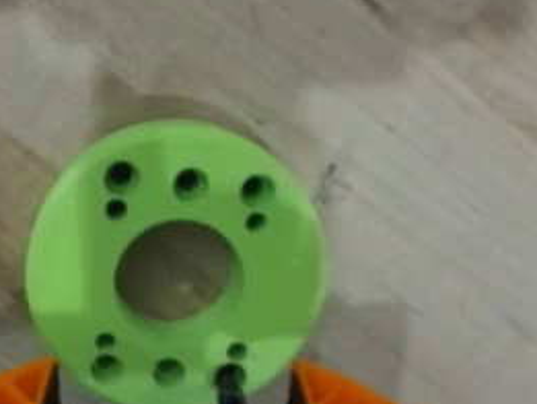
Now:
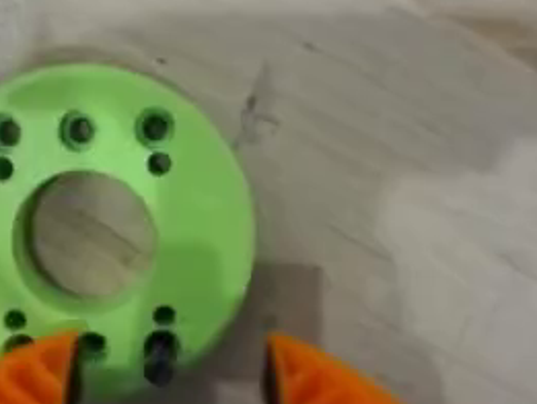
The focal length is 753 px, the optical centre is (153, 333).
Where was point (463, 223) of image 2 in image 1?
[486, 291]
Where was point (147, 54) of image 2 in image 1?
[248, 114]
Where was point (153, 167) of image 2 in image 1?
[249, 225]
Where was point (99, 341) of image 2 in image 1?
[177, 366]
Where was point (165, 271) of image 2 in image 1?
[244, 313]
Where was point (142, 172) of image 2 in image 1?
[240, 227]
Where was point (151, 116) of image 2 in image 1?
[253, 178]
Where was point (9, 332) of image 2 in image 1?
[98, 351]
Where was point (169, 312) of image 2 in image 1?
[241, 348]
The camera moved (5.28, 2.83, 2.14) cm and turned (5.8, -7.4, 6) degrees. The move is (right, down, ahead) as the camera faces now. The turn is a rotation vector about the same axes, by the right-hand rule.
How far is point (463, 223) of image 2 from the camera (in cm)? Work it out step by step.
Same point in image 1: (486, 291)
Lens distortion: small
Without the rotation = (486, 291) rotated by (-5.8, 7.4, -6) degrees = (606, 325)
Parallax in x = 606 - 463 = 143 px
Pixels from centre = 606 - 153 = 453 px
Depth = (focal length * move right - pixels from centre * move ahead) / parallax = (753 * 5.28 - 453 * 2.14) / 143 = (3975.84 - 969.42) / 143 = 3006.42 / 143 = 21.0 cm
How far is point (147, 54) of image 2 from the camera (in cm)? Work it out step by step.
Same point in image 1: (248, 114)
Lens distortion: small
Without the rotation = (248, 114) rotated by (-5.8, 7.4, -6) degrees = (326, 177)
Parallax in x = 326 - 147 = 179 px
Pixels from centre = 326 - 153 = 173 px
Depth = (focal length * move right - pixels from centre * move ahead) / parallax = (753 * 5.28 - 173 * 2.14) / 179 = (3975.84 - 370.22) / 179 = 3605.62 / 179 = 20.1 cm
